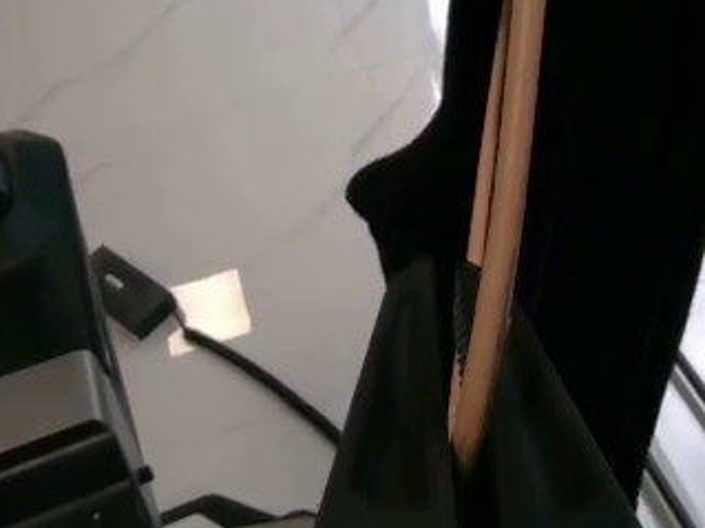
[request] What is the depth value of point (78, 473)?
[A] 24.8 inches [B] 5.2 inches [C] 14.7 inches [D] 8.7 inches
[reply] C
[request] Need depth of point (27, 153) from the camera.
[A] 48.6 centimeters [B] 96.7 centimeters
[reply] A
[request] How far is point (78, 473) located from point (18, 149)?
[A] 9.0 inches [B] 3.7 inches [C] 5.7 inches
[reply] A
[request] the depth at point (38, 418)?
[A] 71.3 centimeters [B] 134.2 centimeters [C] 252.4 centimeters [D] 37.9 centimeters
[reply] D
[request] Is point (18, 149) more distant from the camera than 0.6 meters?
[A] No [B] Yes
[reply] A
